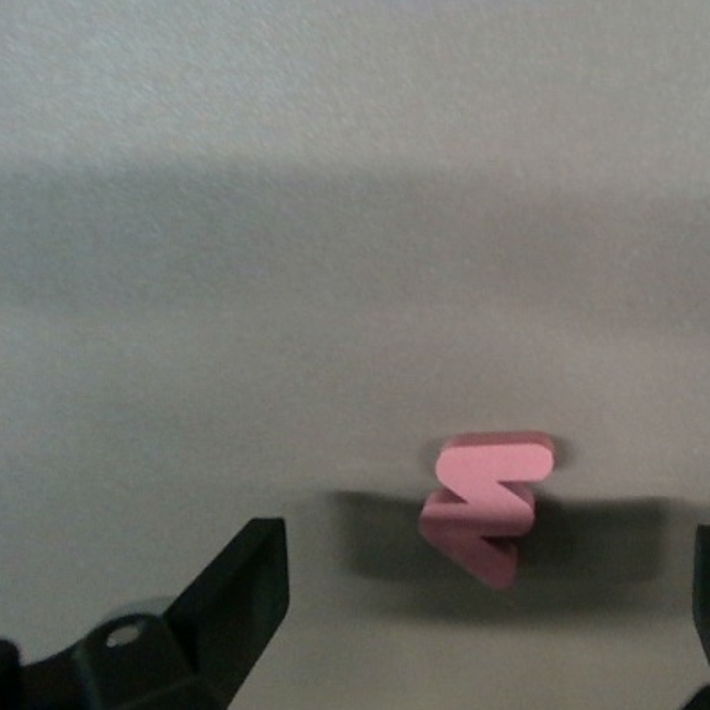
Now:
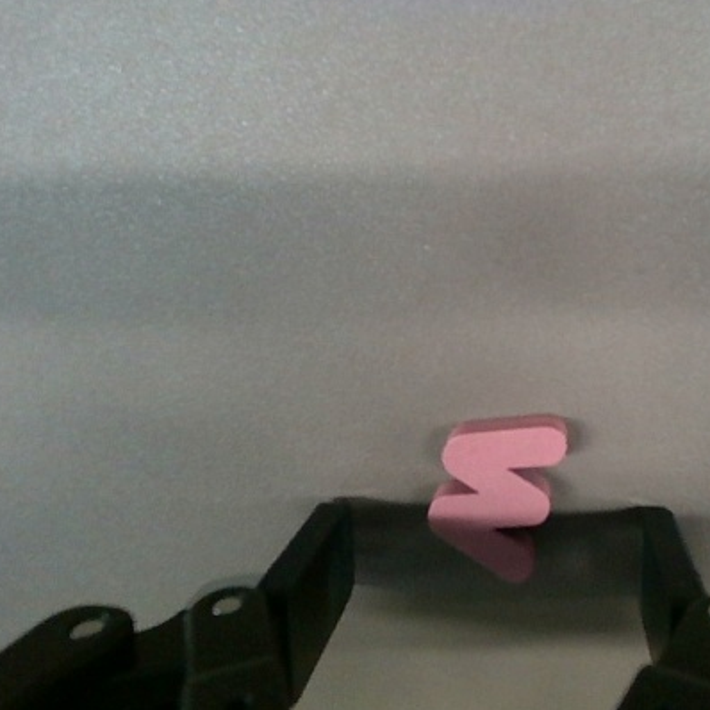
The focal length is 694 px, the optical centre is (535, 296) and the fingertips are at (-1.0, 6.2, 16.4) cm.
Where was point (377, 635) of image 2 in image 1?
[359, 622]
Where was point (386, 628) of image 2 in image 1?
[369, 616]
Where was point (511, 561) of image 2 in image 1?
[494, 567]
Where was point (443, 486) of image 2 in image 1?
[434, 494]
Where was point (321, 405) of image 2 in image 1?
[323, 412]
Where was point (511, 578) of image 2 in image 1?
[494, 585]
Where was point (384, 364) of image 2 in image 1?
[384, 376]
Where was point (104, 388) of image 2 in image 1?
[116, 385]
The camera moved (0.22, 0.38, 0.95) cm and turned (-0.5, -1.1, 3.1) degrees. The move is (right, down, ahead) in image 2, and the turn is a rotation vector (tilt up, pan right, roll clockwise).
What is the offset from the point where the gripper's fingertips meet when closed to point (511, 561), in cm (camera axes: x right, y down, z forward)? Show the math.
Match in image 1: (494, 567)
Lens distortion: small
Corrected for the turn = (494, 567) rotated by (0.5, 1.1, -3.1) degrees = (522, 561)
Disparity in x = 522 − 511 = 11 px
Pixels from centre = 522 − 535 = -13 px
Depth = (focal length × move right − pixels from centre × move ahead) ÷ disparity = (694 × 0.22 − (-13) × 0.95) ÷ 11 = (152.68 − (-12.35)) ÷ 11 = 165.03 ÷ 11 = 15.0 cm
Right of the camera = (x − centre x) × depth ÷ focal length = (511 − 535) × 15.0 ÷ 694 = -0.5 cm
Down from the camera = (y − centre y) × depth ÷ focal length = (561 − 296) × 15.0 ÷ 694 = 5.7 cm
From the fingertips = (right, down, depth) − fingertips = (-0.5, 5.7, 15.0) − (-1.0, 6.2, 16.4) = (0.5, -0.5, -1.4) cm
If I closed now, would that point be between the fingertips? yes
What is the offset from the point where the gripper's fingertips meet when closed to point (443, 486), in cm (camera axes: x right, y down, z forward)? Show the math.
Match in image 1: (434, 494)
Lens distortion: small
Corrected for the turn = (434, 494) rotated by (0.5, 1.1, -3.1) degrees = (458, 492)
Disparity in x = 458 − 443 = 15 px
Pixels from centre = 458 − 535 = -77 px
Depth = (focal length × move right − pixels from centre × move ahead) ÷ disparity = (694 × 0.22 − (-77) × 0.95) ÷ 15 = (152.68 − (-73.15)) ÷ 15 = 225.83 ÷ 15 = 15.1 cm
Right of the camera = (x − centre x) × depth ÷ focal length = (443 − 535) × 15.1 ÷ 694 = -2.0 cm
Down from the camera = (y − centre y) × depth ÷ focal length = (486 − 296) × 15.1 ÷ 694 = 4.1 cm
From the fingertips = (right, down, depth) − fingertips = (-2.0, 4.1, 15.1) − (-1.0, 6.2, 16.4) = (-1.0, -2.1, -1.3) cm
If I closed now, would that point be between the fingertips? no
